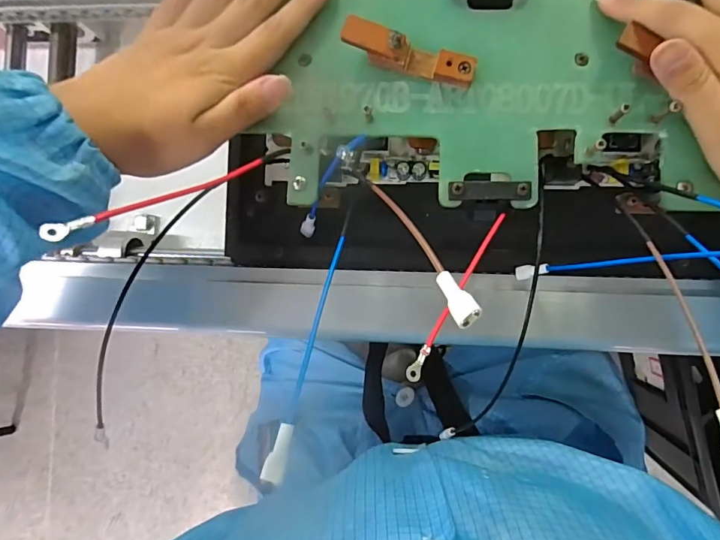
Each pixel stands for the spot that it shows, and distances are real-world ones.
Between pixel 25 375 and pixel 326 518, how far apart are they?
1.309 meters

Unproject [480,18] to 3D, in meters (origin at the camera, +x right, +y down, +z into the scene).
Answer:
(0.070, -0.145, 0.255)

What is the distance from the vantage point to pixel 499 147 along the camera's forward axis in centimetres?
25.2

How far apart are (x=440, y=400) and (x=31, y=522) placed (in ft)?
4.248

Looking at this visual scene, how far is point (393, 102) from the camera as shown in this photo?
0.846 feet

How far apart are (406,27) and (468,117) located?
63 millimetres

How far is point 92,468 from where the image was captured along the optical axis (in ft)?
3.872

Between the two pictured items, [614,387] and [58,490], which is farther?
[58,490]

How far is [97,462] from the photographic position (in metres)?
1.183

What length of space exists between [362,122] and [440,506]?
21.3 centimetres

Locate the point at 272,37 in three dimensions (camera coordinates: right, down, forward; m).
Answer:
(-0.048, -0.130, 0.254)

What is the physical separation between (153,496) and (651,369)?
1.182 meters

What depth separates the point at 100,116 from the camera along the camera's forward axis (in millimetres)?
227

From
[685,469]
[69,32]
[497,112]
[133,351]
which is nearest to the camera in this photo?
[497,112]

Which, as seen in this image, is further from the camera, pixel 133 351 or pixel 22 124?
pixel 133 351

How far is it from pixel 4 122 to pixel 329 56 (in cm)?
16.0

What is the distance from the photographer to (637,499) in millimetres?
248

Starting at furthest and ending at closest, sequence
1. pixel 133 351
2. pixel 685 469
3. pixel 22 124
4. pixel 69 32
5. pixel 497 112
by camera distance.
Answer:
pixel 133 351 → pixel 685 469 → pixel 69 32 → pixel 497 112 → pixel 22 124

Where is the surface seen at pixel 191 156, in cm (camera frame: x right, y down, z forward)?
(-9.0, -6.1, 24.8)

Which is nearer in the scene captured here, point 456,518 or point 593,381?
point 456,518

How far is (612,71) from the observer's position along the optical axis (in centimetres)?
24.5

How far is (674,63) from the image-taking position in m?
0.212

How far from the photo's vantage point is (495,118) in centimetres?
25.3
